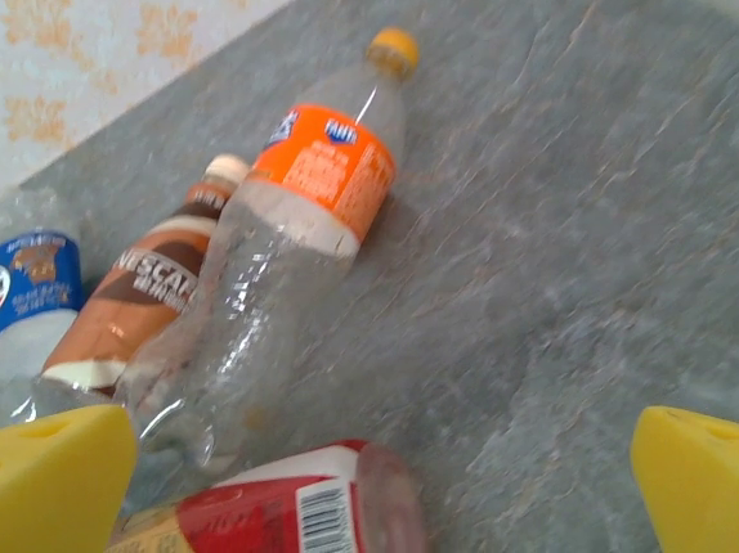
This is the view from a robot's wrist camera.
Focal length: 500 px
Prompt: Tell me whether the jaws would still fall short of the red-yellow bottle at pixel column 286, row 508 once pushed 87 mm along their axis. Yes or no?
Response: no

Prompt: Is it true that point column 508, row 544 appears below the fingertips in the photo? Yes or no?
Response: Yes.

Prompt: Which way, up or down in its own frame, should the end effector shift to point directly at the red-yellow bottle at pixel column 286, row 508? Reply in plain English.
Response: In the end effector's frame, the vertical direction toward the red-yellow bottle at pixel column 286, row 508 is down.

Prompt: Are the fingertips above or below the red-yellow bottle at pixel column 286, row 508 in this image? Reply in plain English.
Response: In the image, the fingertips are above the red-yellow bottle at pixel column 286, row 508.

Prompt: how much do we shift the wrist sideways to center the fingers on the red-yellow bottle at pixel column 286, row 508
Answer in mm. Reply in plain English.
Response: The left/right displacement of the red-yellow bottle at pixel column 286, row 508 relative to the tool tip is 31 mm left.

